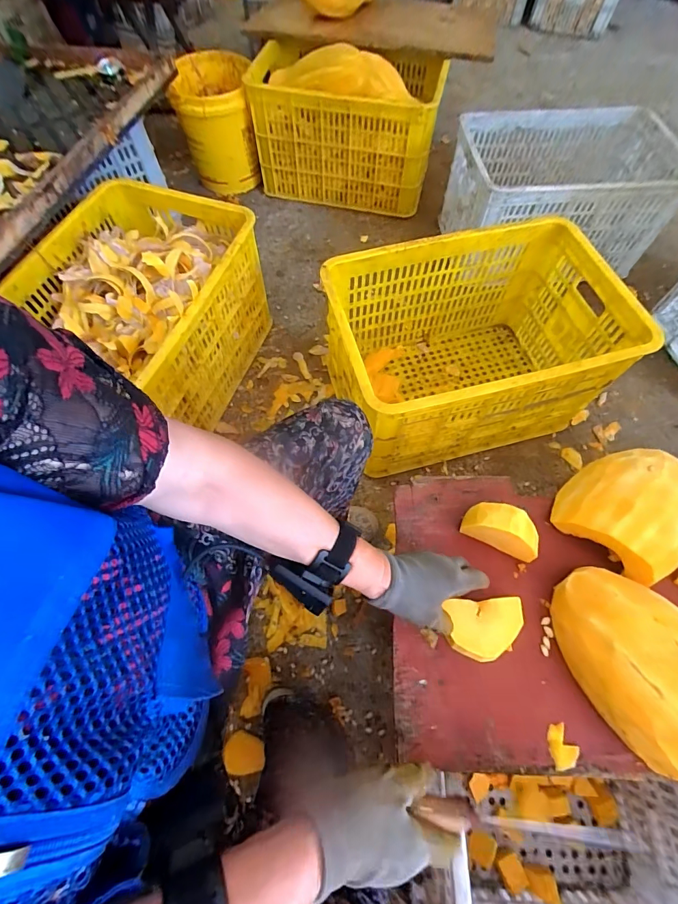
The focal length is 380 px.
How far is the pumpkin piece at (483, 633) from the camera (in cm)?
44.9
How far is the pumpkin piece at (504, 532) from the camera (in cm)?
49.3
